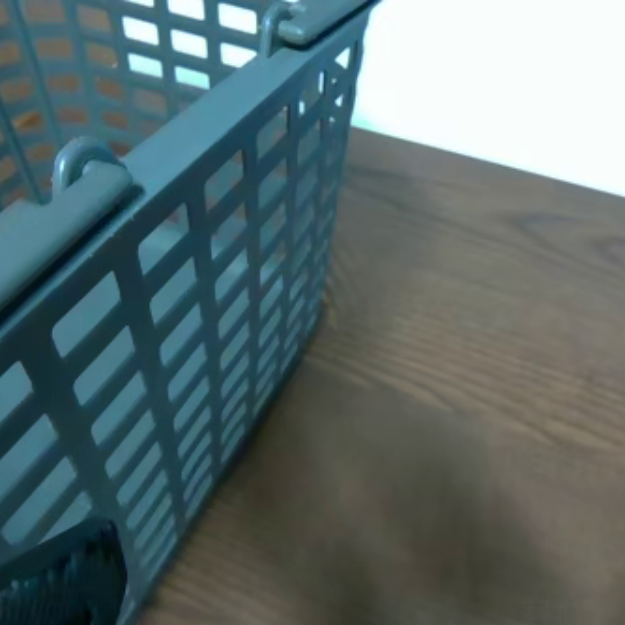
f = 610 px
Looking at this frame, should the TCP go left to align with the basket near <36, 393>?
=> yes
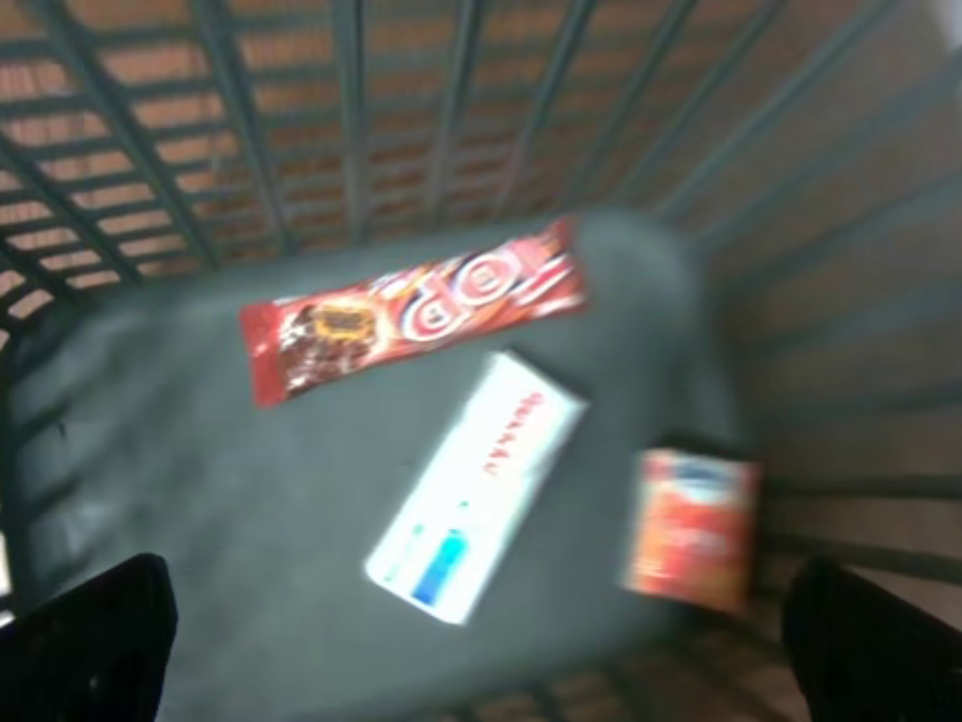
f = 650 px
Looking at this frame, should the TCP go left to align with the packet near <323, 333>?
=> yes
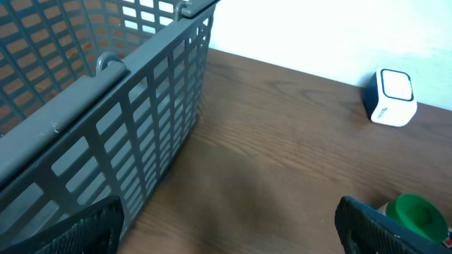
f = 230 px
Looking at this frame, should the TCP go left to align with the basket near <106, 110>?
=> yes
